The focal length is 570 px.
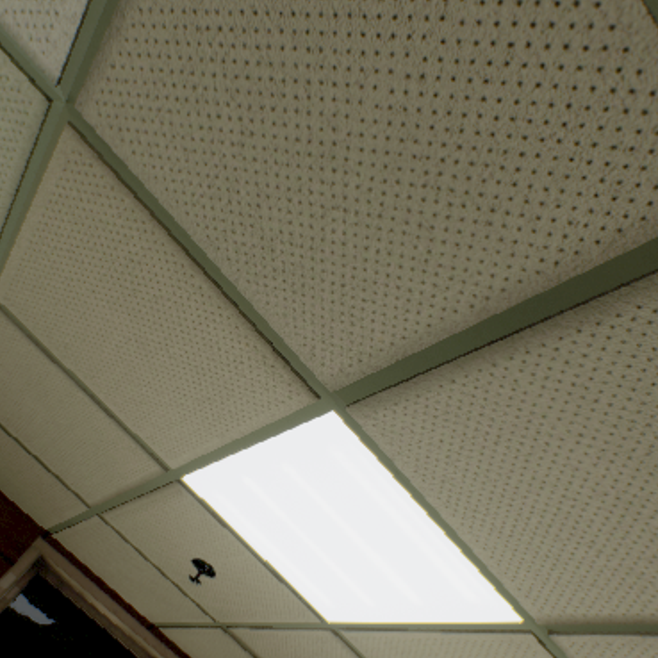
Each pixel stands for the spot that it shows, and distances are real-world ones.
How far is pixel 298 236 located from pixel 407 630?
1666 mm

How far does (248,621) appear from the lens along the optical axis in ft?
9.34

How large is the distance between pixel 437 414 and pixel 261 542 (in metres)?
1.19

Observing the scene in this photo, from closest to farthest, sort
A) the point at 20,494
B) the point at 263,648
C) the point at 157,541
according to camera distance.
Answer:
the point at 157,541, the point at 263,648, the point at 20,494

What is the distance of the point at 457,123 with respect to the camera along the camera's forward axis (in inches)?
41.4

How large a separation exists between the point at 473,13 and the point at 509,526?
3.94ft

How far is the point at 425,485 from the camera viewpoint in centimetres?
161

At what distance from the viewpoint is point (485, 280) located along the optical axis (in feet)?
3.89

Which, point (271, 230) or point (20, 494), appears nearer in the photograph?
point (271, 230)

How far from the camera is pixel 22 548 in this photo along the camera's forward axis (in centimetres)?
342

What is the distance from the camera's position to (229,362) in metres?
1.67

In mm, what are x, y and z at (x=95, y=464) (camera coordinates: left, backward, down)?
(1104, -2533, 643)

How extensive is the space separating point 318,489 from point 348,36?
4.25 feet

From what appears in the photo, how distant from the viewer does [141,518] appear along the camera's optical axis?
2.66 m

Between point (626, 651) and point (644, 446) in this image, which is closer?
point (644, 446)

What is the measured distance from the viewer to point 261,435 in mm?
1837

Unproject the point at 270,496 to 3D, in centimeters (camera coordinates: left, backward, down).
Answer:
(22, -201, 62)

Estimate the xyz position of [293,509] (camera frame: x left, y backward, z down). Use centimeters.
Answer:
(13, -199, 66)

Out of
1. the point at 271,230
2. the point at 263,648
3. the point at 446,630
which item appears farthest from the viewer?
the point at 263,648

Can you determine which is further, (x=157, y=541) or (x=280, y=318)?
(x=157, y=541)

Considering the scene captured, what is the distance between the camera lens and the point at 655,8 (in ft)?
2.90

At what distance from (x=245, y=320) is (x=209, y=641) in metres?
2.78

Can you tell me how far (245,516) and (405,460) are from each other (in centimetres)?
89
